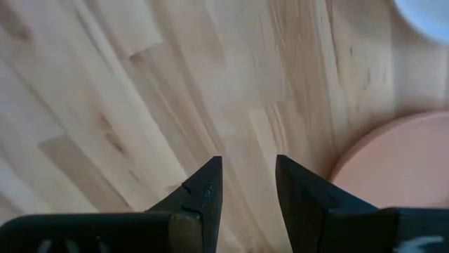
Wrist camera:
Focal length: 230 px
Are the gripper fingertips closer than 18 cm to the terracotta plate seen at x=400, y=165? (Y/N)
N

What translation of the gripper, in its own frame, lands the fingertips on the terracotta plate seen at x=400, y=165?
right: 17.9 cm, then down: 7.2 cm, then forward: 12.4 cm

